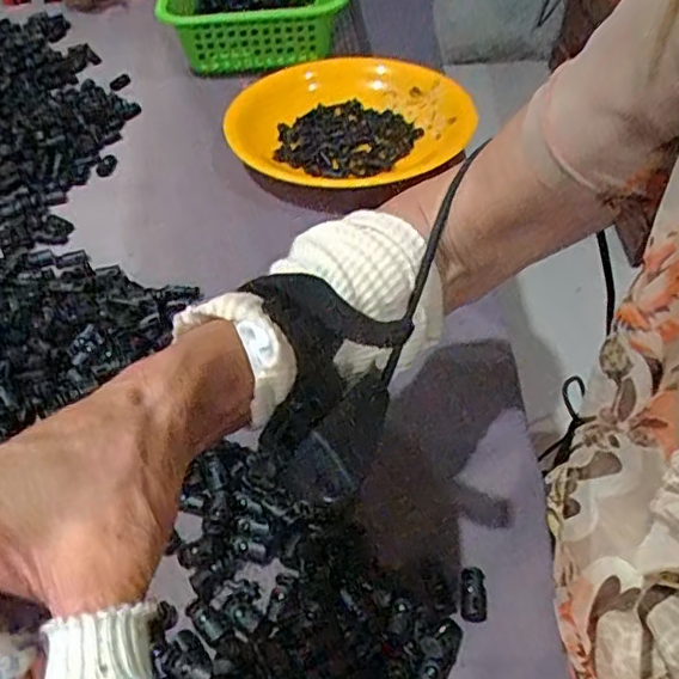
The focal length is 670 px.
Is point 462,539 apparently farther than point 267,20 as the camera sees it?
No

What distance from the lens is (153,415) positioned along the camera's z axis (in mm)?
204

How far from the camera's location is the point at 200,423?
0.744 feet

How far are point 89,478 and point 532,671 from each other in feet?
0.904

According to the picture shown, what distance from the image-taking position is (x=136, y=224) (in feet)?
2.091

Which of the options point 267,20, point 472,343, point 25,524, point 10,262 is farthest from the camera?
point 267,20

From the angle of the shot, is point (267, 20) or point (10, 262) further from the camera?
point (267, 20)

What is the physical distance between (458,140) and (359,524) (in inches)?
16.10

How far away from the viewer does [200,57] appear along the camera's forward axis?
81.0 centimetres

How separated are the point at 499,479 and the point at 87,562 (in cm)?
30.4

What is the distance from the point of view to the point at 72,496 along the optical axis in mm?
169

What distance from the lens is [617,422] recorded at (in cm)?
31.7

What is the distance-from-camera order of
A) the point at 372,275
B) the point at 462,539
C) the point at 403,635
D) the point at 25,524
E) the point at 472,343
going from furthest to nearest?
the point at 472,343 > the point at 462,539 > the point at 403,635 > the point at 372,275 > the point at 25,524

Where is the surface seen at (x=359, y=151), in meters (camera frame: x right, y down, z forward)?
(0.020, -0.192, 0.685)

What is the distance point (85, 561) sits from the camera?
16.0 centimetres

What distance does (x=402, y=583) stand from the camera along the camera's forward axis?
0.374 metres

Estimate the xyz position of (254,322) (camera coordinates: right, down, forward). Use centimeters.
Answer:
(-3.2, -0.6, 24.9)

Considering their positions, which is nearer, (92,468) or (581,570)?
(92,468)

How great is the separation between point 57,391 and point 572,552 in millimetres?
340

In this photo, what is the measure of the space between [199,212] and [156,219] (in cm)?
4.1

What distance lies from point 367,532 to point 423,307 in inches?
5.49

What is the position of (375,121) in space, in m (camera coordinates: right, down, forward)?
(0.039, -0.236, 0.726)

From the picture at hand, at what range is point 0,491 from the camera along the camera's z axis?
0.164 meters
